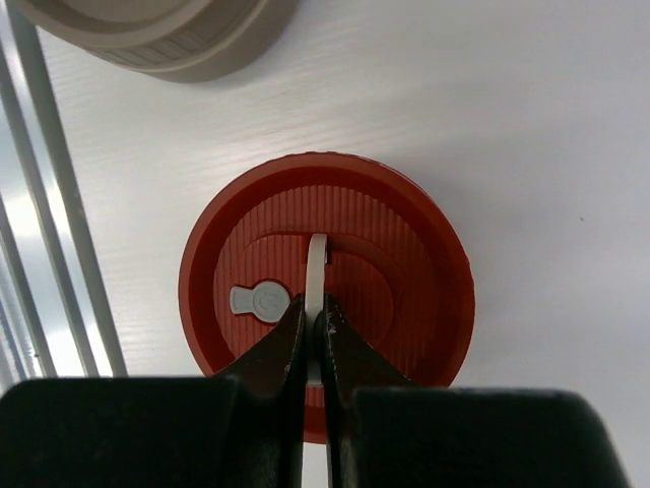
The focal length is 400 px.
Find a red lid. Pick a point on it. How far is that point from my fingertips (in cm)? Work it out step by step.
Where the fingertips would meet: pixel (314, 301), depth ≈ 14.9 cm
Red lid: pixel (398, 275), depth ≈ 14.5 cm
Forward = object depth - fingertip depth = 14.5 - 14.9 = -0.4 cm
Right of the fingertips ≈ 3.0 cm
Down from the fingertips ≈ -1.0 cm
Total distance = √(forward² + right² + down²) = √((-0.4)² + 3.0² + (-1.0)²) = 3.2 cm
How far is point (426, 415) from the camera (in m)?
0.032
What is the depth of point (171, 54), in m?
0.154
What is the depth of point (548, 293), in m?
0.197
